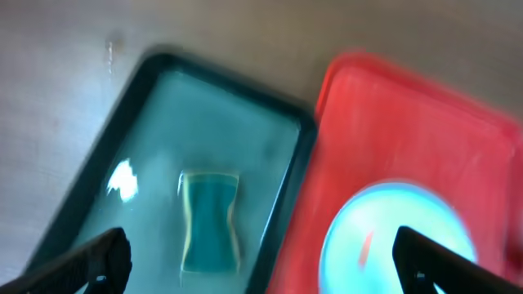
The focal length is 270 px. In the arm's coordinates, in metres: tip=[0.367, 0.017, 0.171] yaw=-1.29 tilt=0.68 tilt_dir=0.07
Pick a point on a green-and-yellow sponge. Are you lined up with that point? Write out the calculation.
Green-and-yellow sponge: at (210, 220)
Where the gripper would land if lowered straight down: (230, 216)
Offset right in the picture ≈ -0.020 m
Offset up in the picture ≈ -0.005 m
Picture right, in the arm's axes = (cos(yaw), sin(yaw)) = (cos(-1.29), sin(-1.29)) = (0.277, -0.961)
Picture up, in the arm's axes = (-sin(yaw), cos(yaw)) = (0.961, 0.277)
Move = offset right · picture right + offset up · picture up = -0.020 · (0.277, -0.961) + (-0.005) · (0.961, 0.277) = (-0.010, 0.018) m
New position = tip + move = (0.367, 0.017) + (-0.010, 0.018) = (0.357, 0.035) m
Length of the move = √((-0.010)² + 0.018²) = 0.021 m
Lined up (within 0.02 m)? 0.021 ≥ 0.02, so no
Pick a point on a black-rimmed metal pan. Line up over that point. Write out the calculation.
Black-rimmed metal pan: at (229, 114)
Where the gripper would land if lowered straight down: (230, 216)
Offset right in the picture ≈ -0.005 m
Offset up in the picture ≈ 0.109 m
Picture right, in the arm's axes = (cos(yaw), sin(yaw)) = (cos(-1.29), sin(-1.29)) = (0.277, -0.961)
Picture up, in the arm's axes = (-sin(yaw), cos(yaw)) = (0.961, 0.277)
Move = offset right · picture right + offset up · picture up = -0.005 · (0.277, -0.961) + 0.109 · (0.961, 0.277) = (0.103, 0.035) m
New position = tip + move = (0.367, 0.017) + (0.103, 0.035) = (0.470, 0.052) m
Length of the move = √(0.103² + 0.035²) = 0.109 m
Lined up before moving (within 0.02 m)? 0.109 ≥ 0.02, so no
